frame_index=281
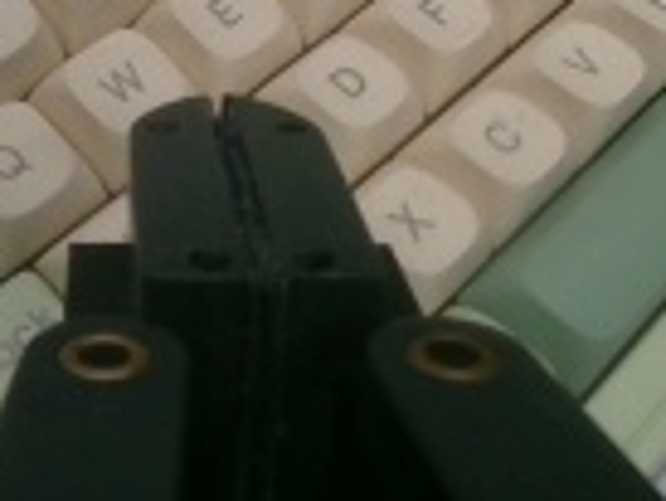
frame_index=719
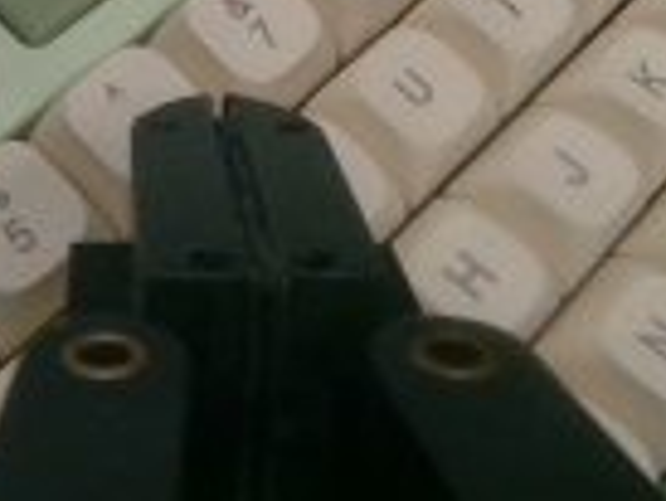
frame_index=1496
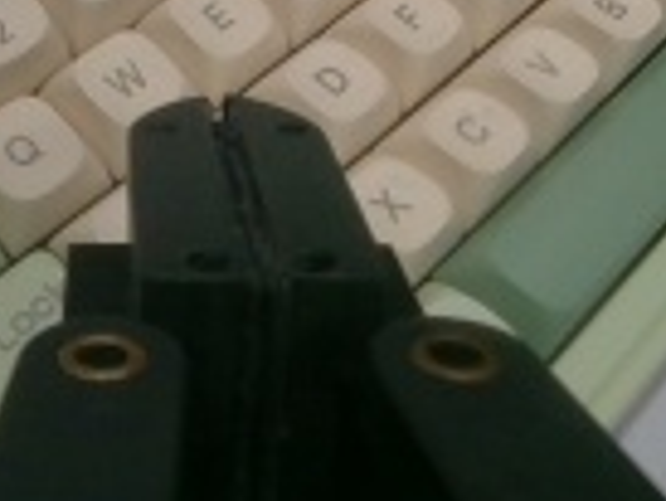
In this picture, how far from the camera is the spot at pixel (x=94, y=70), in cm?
14.4
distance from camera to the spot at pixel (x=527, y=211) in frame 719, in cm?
12.6
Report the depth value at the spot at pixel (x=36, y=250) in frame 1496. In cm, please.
13.5
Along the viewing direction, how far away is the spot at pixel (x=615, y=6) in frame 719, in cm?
14.9
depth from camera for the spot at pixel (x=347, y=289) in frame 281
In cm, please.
7.7
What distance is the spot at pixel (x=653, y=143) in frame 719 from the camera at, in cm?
13.5
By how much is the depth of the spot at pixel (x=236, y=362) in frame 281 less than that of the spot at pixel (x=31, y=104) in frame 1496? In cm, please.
6.2
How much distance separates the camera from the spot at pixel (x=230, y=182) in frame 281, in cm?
8.5
